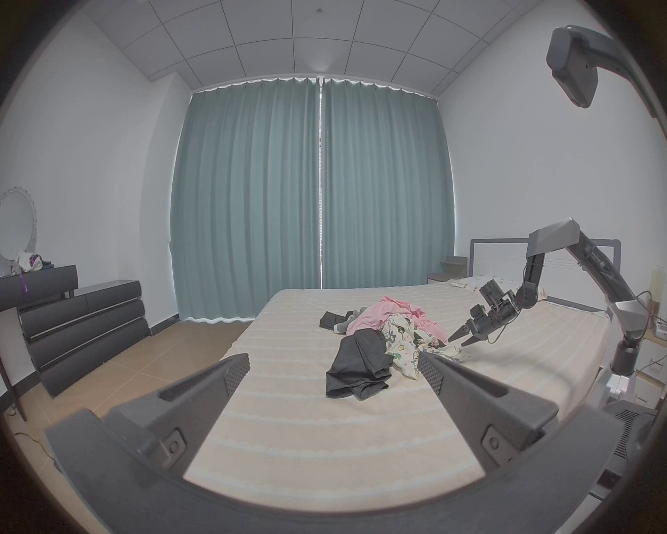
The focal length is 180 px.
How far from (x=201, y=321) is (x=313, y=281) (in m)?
1.40

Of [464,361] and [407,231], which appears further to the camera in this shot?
[407,231]

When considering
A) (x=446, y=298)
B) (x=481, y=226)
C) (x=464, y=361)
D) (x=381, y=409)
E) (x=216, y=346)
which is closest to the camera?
(x=381, y=409)

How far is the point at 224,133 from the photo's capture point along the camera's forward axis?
4.997 feet

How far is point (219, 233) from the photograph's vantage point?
64.95 inches

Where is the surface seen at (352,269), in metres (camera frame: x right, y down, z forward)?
(0.204, 0.028, 1.831)

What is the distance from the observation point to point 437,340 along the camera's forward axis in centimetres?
54.8

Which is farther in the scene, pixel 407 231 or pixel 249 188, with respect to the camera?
pixel 407 231

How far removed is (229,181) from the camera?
1.60m

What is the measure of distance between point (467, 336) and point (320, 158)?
1876mm

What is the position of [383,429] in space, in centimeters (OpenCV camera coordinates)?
(10.1, 31.9, 27.0)

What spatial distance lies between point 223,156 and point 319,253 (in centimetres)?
148.9

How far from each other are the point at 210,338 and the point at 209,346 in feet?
0.54

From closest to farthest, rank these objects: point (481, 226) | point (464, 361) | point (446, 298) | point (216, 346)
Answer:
point (464, 361) < point (446, 298) < point (216, 346) < point (481, 226)

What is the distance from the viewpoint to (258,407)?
0.33 m

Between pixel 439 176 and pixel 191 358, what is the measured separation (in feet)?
10.06

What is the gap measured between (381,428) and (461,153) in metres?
2.56

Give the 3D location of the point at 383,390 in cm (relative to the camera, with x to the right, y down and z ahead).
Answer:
(12.8, 30.7, 38.6)

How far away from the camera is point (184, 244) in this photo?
1.60 meters

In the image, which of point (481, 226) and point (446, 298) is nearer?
point (446, 298)

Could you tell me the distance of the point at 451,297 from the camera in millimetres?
1128

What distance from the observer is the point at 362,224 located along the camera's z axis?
1.80 meters

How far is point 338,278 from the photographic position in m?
1.82
